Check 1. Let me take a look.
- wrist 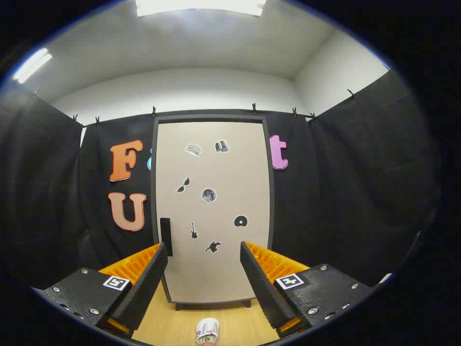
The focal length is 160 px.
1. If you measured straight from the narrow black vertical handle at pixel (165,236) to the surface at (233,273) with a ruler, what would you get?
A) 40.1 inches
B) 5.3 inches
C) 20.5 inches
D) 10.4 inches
D) 10.4 inches
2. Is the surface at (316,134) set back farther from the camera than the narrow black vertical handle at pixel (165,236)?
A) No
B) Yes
B) Yes
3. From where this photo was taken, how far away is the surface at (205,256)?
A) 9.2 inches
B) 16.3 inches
B) 16.3 inches
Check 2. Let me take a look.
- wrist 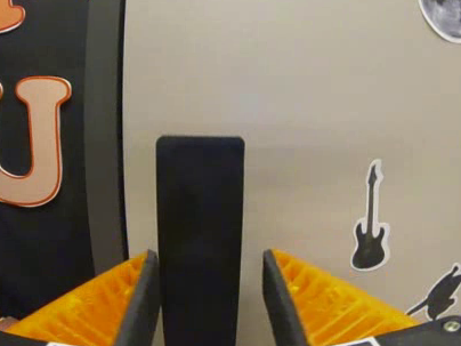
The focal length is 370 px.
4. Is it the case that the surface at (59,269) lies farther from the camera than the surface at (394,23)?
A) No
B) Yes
B) Yes
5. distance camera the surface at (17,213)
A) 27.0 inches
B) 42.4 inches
A) 27.0 inches
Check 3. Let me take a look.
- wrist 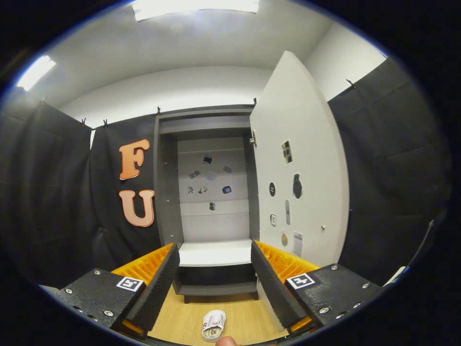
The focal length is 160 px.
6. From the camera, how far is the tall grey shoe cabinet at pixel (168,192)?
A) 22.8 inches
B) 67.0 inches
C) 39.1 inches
A) 22.8 inches
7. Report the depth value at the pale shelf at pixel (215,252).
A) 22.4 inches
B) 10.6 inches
A) 22.4 inches
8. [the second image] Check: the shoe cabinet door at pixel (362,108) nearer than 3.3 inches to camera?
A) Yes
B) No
B) No
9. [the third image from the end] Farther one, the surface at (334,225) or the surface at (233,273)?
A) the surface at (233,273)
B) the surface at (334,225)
B) the surface at (334,225)
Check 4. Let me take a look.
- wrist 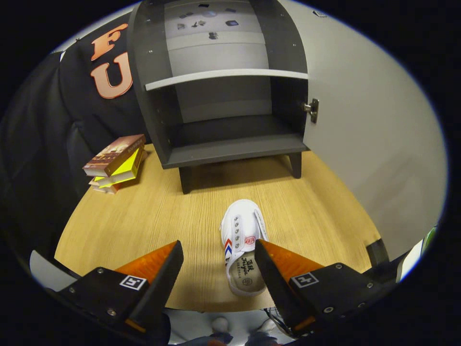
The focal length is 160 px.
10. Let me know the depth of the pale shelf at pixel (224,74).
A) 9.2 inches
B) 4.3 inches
A) 9.2 inches
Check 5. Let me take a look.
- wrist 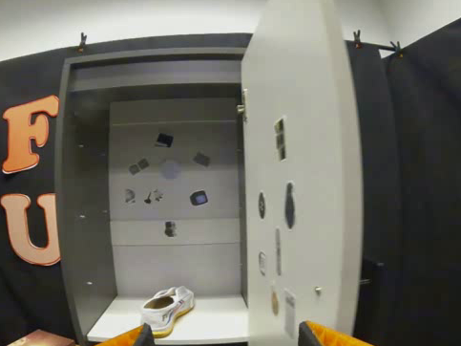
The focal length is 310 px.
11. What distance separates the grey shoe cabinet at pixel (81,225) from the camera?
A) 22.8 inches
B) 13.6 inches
A) 22.8 inches
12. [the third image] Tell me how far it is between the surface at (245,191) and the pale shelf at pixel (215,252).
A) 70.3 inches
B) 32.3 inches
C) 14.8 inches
C) 14.8 inches
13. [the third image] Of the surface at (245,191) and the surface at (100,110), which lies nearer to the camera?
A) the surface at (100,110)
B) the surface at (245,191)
B) the surface at (245,191)
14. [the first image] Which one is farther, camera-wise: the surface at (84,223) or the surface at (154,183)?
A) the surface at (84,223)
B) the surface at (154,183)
A) the surface at (84,223)
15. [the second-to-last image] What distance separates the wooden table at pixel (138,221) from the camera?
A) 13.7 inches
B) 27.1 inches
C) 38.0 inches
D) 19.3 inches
A) 13.7 inches
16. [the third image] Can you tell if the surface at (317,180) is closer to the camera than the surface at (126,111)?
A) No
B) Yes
B) Yes
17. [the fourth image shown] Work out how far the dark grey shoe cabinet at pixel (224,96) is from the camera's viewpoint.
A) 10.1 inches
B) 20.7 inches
B) 20.7 inches
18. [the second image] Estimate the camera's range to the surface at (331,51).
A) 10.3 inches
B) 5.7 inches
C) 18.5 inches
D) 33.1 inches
B) 5.7 inches
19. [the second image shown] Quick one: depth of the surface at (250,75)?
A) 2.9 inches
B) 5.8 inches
B) 5.8 inches
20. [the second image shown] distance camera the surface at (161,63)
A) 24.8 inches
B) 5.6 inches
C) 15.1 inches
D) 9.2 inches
B) 5.6 inches
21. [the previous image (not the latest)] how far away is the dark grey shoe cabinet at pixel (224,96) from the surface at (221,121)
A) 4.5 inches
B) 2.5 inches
A) 4.5 inches
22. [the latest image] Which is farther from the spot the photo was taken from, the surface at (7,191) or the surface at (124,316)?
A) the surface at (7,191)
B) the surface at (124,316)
A) the surface at (7,191)
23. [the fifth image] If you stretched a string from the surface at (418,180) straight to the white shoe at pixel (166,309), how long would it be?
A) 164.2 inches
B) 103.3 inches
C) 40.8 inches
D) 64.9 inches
C) 40.8 inches
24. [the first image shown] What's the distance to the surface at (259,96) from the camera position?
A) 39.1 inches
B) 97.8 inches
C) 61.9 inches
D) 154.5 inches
C) 61.9 inches
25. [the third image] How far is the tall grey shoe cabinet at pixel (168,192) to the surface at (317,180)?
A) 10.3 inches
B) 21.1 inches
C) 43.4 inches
B) 21.1 inches
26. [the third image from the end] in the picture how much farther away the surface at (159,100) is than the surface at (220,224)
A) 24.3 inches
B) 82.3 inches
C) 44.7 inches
A) 24.3 inches
